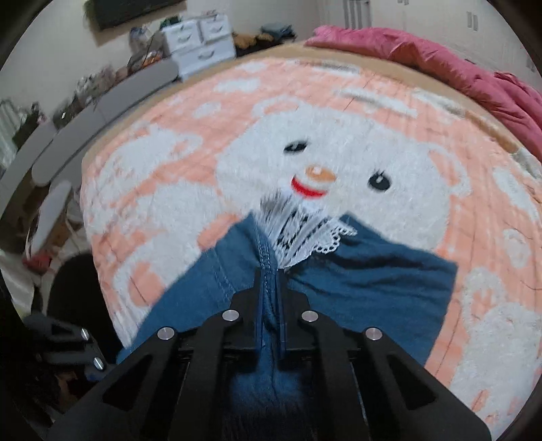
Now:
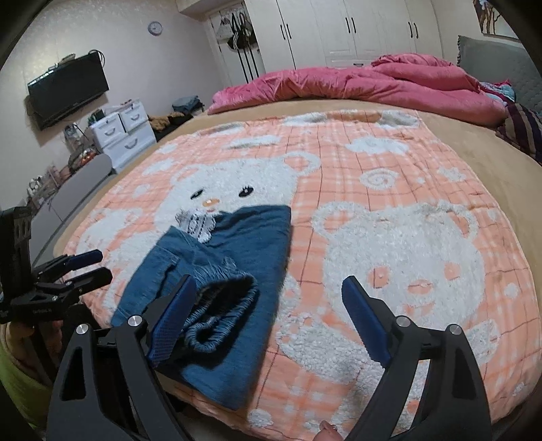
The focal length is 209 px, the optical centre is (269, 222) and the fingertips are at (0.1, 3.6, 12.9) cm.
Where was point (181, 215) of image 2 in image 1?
[273, 202]
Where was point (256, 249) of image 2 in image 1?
[405, 342]
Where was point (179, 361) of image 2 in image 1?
out of view
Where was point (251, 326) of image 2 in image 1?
out of view
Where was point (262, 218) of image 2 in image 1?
[423, 282]
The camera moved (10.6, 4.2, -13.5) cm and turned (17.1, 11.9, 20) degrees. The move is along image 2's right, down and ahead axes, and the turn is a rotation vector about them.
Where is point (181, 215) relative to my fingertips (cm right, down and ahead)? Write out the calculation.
In image 1: (273, 202)
Lens distortion: too large to triangulate
Depth by eye ≈ 28.1 cm
Right of the camera ≈ -12.6 cm
Down from the camera ≈ -1.0 cm
From the fingertips = (right, down, depth) - fingertips = (-12.6, -1.0, 28.1) - (0.1, 3.6, 12.9) = (-12.7, -4.6, 15.2) cm
Between the fingers? no
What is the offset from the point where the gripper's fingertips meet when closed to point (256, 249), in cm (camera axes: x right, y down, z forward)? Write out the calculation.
In image 1: (405, 342)
Lens distortion: too large to triangulate
Depth by eye ≈ 22.4 cm
Right of the camera = (x - centre x) * depth / focal length = (256 - 269) * 22.4 / 209 = -1.4 cm
Down from the camera = (y - centre y) * depth / focal length = (249 - 222) * 22.4 / 209 = 2.9 cm
From the fingertips = (right, down, depth) - fingertips = (-1.4, 2.9, 22.4) - (0.1, 3.6, 12.9) = (-1.5, -0.7, 9.5) cm
Between the fingers? no
